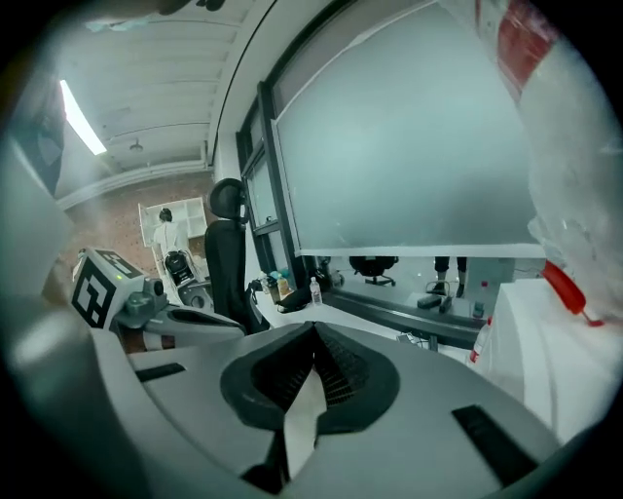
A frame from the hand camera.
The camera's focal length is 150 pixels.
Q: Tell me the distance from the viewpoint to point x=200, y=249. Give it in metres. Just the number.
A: 2.27
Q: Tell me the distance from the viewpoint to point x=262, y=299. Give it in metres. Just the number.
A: 1.42
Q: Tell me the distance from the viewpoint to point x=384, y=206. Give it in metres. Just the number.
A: 0.63
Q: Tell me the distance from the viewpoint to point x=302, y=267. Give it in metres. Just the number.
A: 1.30
